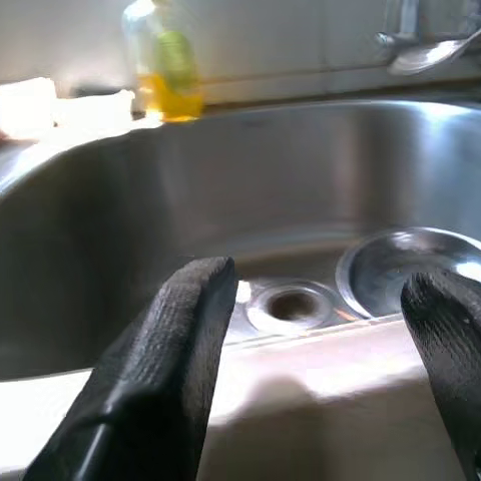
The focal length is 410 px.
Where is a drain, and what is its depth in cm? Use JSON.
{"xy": [292, 308], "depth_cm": 49.2}
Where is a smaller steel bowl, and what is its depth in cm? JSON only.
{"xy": [374, 270], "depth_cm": 43.7}
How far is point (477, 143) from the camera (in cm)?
42.7
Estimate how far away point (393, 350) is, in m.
0.11
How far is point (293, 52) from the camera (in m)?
0.55
